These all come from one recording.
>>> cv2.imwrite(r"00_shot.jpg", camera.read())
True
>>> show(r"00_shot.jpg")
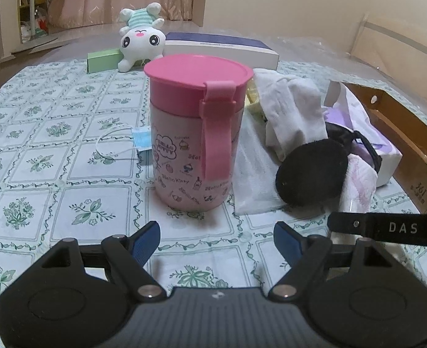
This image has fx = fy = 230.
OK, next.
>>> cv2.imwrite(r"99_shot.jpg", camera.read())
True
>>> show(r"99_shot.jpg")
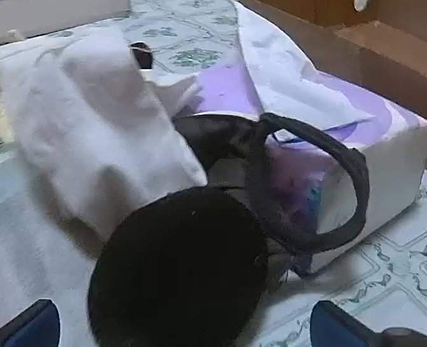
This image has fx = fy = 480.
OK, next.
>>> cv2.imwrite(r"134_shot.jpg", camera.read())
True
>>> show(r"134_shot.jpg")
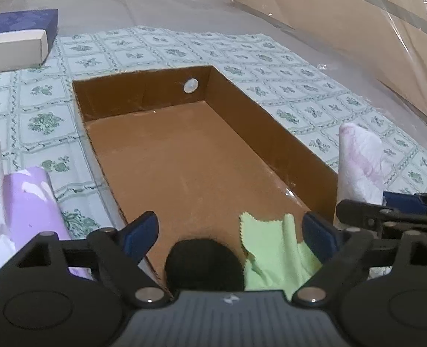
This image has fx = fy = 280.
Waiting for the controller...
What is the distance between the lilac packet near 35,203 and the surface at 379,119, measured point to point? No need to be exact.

Around 756 millimetres.

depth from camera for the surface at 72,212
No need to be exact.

Around 243 millimetres.

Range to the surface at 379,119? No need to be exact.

Around 632 millimetres.

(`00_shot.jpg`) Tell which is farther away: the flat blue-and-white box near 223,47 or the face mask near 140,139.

The flat blue-and-white box.

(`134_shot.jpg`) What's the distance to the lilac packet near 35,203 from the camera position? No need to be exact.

Around 171 millimetres.

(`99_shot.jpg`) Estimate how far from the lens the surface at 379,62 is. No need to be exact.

Around 311 millimetres.

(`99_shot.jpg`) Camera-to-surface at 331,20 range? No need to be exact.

Around 511 millimetres.

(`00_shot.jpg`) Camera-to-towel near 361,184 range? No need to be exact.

Around 195 millimetres.

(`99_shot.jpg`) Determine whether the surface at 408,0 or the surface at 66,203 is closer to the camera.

The surface at 66,203.

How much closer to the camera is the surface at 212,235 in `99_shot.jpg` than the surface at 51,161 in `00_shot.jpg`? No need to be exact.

70 millimetres.

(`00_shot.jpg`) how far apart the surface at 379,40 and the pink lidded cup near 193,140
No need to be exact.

Around 1833 millimetres.

